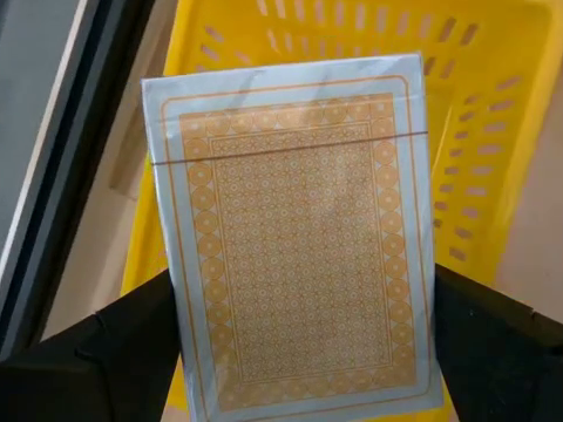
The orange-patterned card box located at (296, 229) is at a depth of 9 cm.
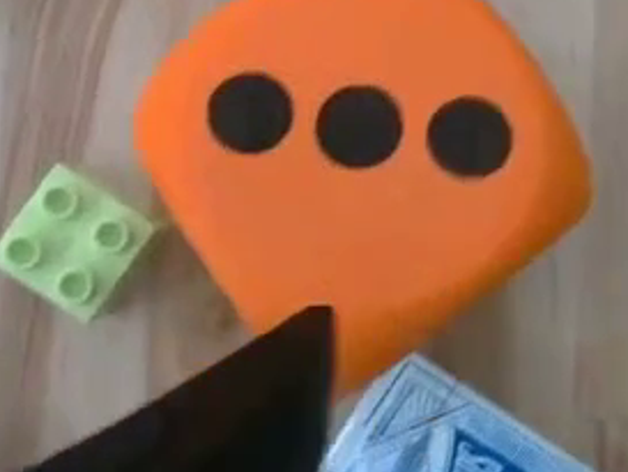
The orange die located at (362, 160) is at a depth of 14 cm.
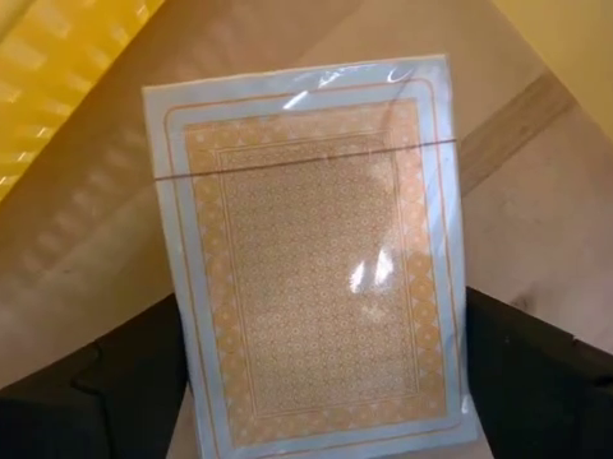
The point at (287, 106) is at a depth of 8 cm.
